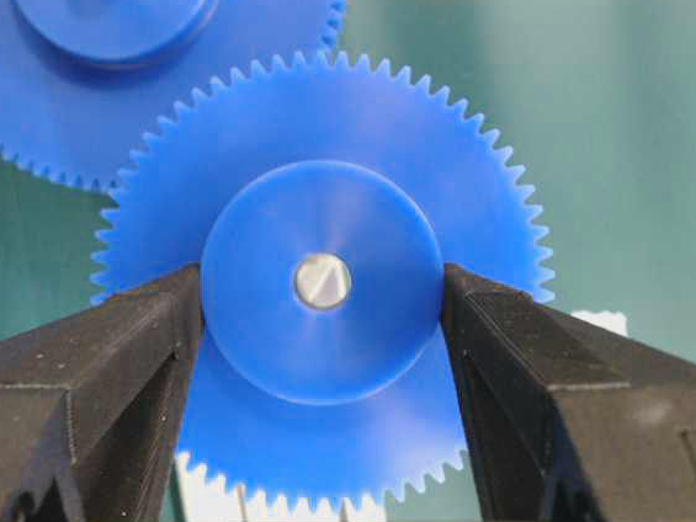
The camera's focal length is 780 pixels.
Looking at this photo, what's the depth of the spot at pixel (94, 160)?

Looks like 0.214 metres.

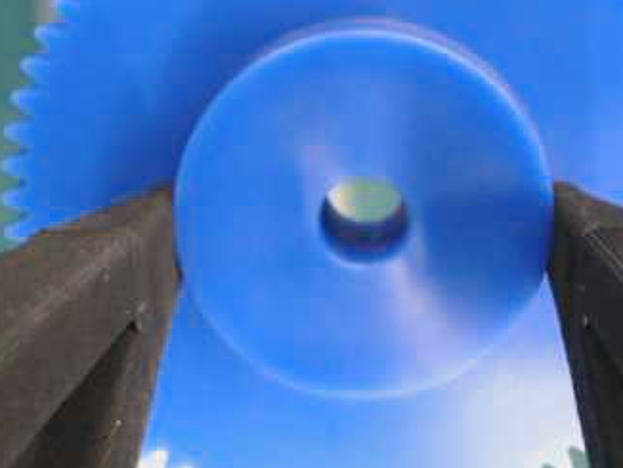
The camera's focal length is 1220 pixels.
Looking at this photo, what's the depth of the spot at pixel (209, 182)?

Looks like 0.157 metres.

